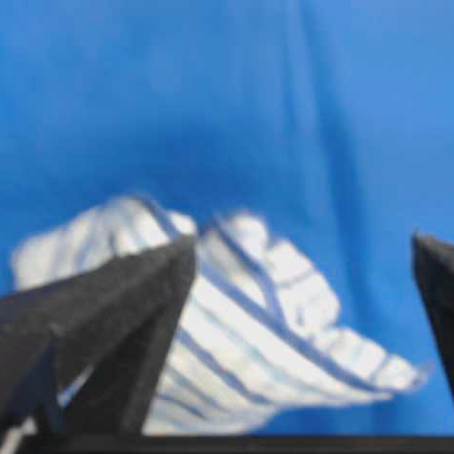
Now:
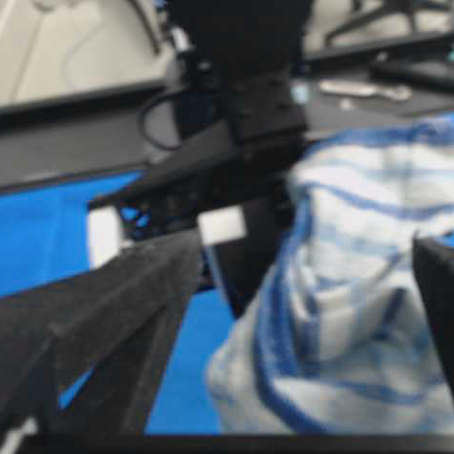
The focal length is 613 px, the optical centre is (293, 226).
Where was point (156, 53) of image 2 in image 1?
out of view
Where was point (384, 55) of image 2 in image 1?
out of view
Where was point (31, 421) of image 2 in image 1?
on the gripper
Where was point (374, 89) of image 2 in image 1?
out of view
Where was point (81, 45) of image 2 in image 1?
out of view
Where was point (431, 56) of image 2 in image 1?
out of view
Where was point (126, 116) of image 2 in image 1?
out of view
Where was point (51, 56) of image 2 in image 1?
out of view
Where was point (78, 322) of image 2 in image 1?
on the gripper
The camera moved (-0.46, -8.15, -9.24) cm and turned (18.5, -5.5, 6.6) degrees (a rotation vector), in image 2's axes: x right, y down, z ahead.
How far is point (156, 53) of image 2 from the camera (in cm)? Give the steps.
Same point in image 1: out of view, so can't triangulate
Depth ≈ 133.3 cm
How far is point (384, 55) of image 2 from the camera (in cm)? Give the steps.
Same point in image 1: out of view, so can't triangulate
Depth ≈ 81.1 cm
